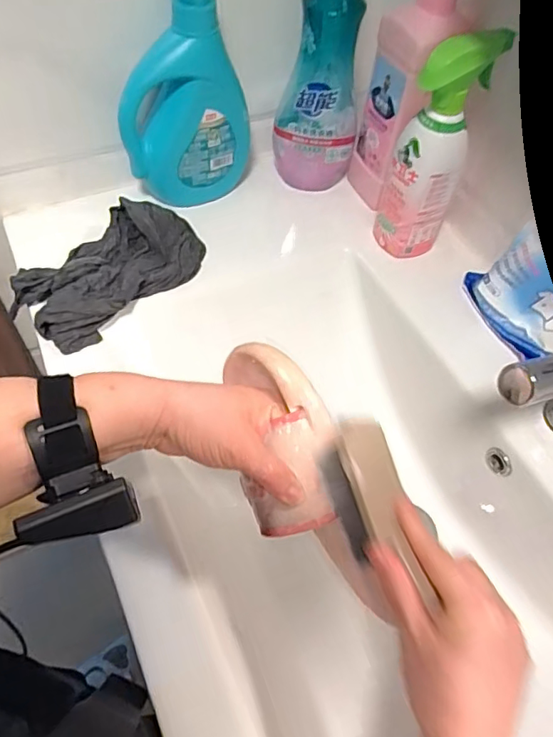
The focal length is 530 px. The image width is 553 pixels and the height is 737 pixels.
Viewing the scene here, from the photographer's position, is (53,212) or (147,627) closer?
(147,627)

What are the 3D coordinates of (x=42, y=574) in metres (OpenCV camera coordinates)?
(-0.494, 0.436, 1.109)

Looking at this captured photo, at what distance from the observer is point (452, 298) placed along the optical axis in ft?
2.10

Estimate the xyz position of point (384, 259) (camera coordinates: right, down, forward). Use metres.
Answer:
(0.134, -0.135, 0.651)

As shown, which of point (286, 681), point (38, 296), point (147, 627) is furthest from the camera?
point (38, 296)

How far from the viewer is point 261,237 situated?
687 mm

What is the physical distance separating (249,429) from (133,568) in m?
0.16

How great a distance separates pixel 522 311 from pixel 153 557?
43.8 centimetres

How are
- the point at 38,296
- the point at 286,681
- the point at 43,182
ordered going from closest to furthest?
the point at 286,681
the point at 38,296
the point at 43,182

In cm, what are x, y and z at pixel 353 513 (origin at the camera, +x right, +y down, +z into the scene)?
(5.2, 9.9, 36.0)

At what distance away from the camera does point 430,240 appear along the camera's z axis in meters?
0.64

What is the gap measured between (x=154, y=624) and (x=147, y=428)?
0.16m

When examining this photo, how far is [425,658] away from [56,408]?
0.860 feet

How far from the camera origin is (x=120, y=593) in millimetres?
397

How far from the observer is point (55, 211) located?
25.62 inches

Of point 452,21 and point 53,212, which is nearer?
point 452,21

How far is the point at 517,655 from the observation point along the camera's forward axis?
0.31 meters

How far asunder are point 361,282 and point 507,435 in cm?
25.5

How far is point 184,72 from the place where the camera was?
0.54 m

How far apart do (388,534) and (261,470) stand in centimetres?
9.5

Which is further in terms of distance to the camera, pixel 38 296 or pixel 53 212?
pixel 53 212

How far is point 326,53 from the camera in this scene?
579mm

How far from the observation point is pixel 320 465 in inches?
14.15
